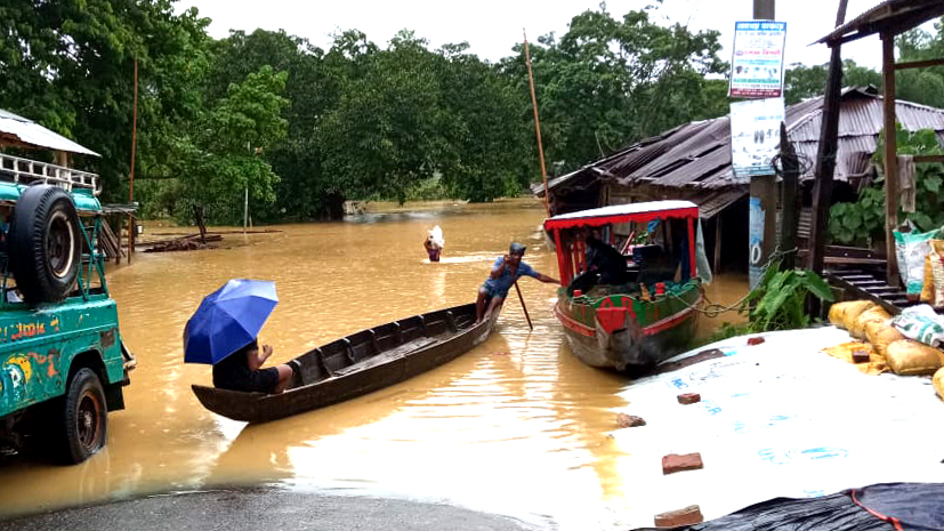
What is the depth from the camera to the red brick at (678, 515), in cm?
482.4
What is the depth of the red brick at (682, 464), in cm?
584.4
